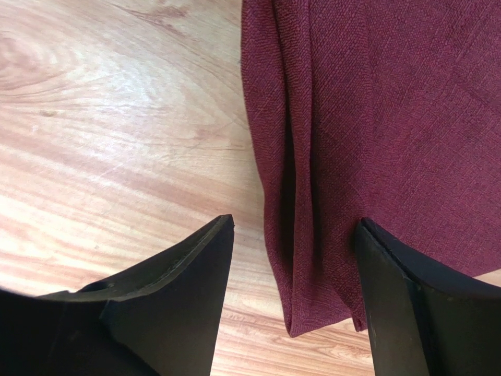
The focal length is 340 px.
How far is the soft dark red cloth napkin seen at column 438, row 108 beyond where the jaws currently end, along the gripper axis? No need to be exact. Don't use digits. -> six centimetres
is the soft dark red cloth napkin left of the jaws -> no
